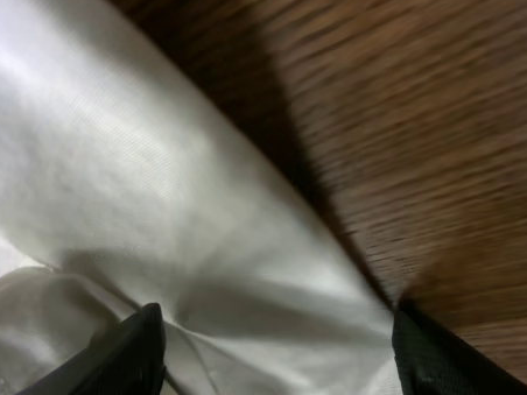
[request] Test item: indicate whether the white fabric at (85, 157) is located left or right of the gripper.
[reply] left
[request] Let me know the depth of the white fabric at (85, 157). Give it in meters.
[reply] 0.10
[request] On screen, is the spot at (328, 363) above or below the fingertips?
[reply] below
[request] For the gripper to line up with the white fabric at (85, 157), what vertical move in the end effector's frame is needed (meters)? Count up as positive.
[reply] 0.04
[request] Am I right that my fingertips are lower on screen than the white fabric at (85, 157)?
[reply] yes
